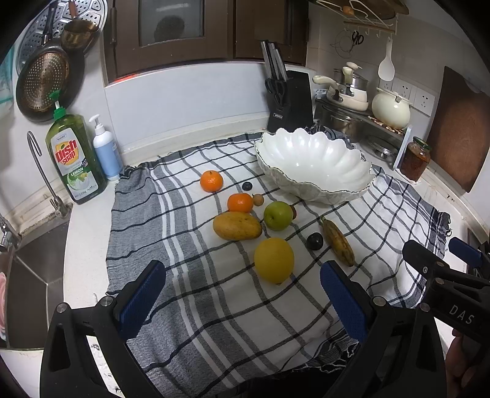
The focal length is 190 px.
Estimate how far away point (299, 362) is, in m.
0.165
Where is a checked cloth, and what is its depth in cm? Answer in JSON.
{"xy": [218, 328], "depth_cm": 20.1}
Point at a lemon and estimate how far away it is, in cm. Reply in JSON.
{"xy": [274, 256], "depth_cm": 23.1}
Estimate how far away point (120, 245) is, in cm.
27.9
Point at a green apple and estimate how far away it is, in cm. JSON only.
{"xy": [278, 213], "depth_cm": 29.5}
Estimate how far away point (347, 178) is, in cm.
41.7
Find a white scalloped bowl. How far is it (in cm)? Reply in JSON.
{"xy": [314, 167], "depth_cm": 46.3}
